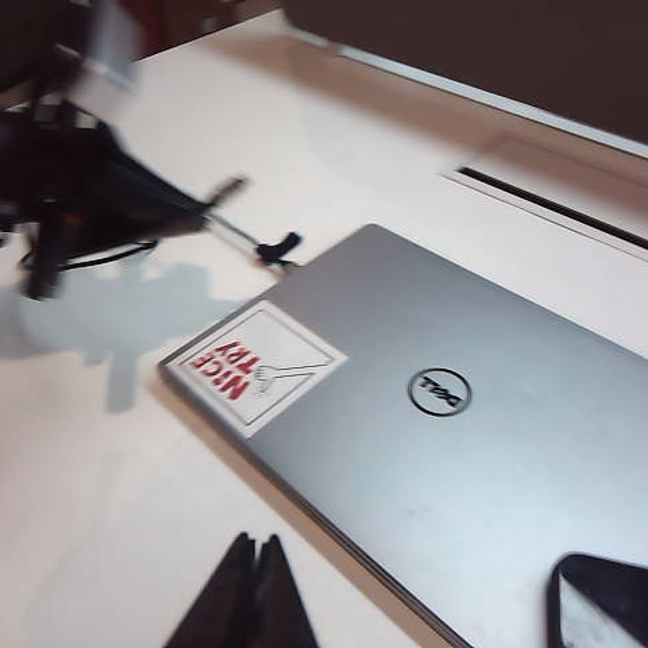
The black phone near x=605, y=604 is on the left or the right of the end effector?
I'm going with right.
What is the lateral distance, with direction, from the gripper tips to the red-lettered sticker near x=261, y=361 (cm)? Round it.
Best guess: 4 centimeters left.
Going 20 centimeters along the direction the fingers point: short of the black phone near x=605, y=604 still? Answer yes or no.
no
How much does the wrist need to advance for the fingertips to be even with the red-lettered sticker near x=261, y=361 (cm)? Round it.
29 centimeters along the approach axis.
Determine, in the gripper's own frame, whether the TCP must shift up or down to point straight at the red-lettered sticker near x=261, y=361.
It's down in the gripper's frame.
